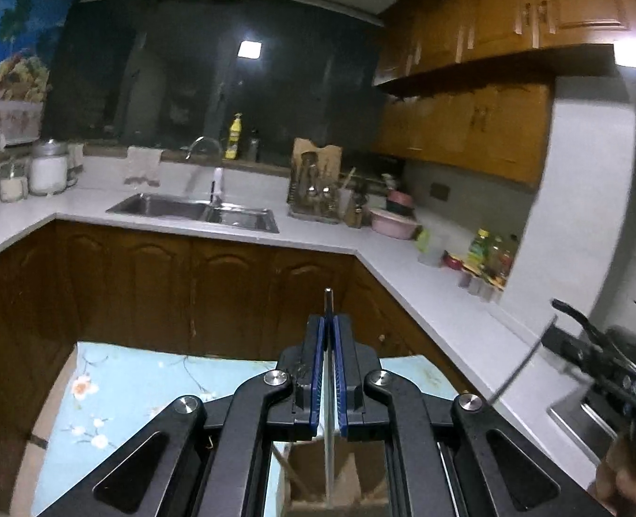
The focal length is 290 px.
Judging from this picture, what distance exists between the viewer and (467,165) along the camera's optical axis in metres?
0.996

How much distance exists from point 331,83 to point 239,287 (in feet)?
4.573

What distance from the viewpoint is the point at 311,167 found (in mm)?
1474

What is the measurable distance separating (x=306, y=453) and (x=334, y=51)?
2.054m

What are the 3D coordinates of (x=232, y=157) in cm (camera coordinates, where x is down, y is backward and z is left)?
(-56.7, -152.9, 48.4)

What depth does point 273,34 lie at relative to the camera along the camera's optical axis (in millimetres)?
1443

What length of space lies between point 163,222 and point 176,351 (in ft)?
2.141

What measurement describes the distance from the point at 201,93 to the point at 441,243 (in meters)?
1.608

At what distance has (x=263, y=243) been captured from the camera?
46.53 inches

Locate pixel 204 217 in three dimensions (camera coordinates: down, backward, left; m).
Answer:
(-0.188, -1.281, 0.531)

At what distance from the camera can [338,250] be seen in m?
1.284

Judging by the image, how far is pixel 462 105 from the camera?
100.3cm

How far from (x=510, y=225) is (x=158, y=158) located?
183.4 cm

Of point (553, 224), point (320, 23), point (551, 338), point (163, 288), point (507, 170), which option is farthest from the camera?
point (320, 23)

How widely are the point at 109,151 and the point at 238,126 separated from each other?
82.1 cm

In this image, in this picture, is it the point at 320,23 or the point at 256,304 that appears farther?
the point at 320,23

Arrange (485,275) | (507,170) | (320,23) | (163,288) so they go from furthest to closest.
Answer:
(320,23)
(163,288)
(485,275)
(507,170)

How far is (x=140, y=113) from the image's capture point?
141.2cm

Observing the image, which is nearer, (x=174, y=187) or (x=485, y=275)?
(x=485, y=275)

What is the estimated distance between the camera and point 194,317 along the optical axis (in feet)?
4.071

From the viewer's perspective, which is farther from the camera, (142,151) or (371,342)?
(142,151)

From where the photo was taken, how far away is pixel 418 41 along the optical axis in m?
1.117

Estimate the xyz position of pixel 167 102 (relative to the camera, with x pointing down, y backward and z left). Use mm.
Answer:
(-957, -1437, 940)
